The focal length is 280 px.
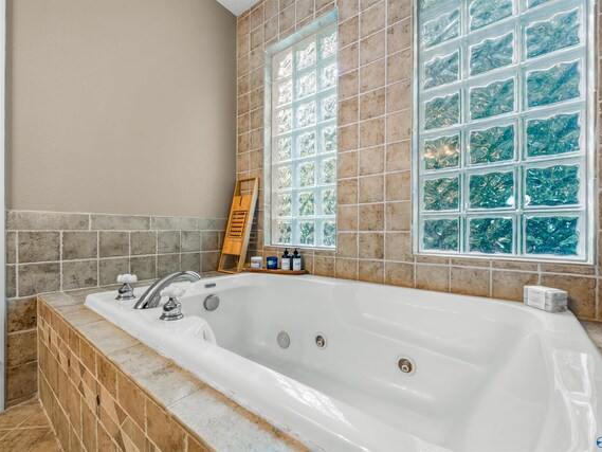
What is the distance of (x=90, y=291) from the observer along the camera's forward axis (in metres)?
1.42

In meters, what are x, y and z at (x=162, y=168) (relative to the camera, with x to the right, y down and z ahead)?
(-0.88, -0.36, 1.80)

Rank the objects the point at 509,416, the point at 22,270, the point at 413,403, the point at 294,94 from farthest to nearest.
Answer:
the point at 294,94, the point at 22,270, the point at 413,403, the point at 509,416

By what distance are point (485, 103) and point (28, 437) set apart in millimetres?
2346

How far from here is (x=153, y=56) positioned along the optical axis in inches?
69.3

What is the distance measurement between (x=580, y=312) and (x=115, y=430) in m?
1.51

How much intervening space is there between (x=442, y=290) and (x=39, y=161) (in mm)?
2004

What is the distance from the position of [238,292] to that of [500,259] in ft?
4.36

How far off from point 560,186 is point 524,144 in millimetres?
222

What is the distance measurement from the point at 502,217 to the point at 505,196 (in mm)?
94

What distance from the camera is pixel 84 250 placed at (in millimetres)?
1476

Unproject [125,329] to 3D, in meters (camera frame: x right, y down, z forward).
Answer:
(-0.54, 0.32, 0.87)

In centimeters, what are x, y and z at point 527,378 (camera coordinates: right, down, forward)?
(55, 37, 69)

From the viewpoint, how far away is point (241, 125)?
7.33ft

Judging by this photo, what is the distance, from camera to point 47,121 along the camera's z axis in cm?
137

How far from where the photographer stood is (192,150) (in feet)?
6.43

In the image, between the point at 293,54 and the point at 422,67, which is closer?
the point at 422,67

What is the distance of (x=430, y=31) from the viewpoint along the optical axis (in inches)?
57.3

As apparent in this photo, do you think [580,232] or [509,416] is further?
[580,232]

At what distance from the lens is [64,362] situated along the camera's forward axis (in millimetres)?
974

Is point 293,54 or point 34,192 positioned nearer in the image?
point 34,192

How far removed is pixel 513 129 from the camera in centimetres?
123

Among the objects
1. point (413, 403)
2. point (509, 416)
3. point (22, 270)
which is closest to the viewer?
point (509, 416)
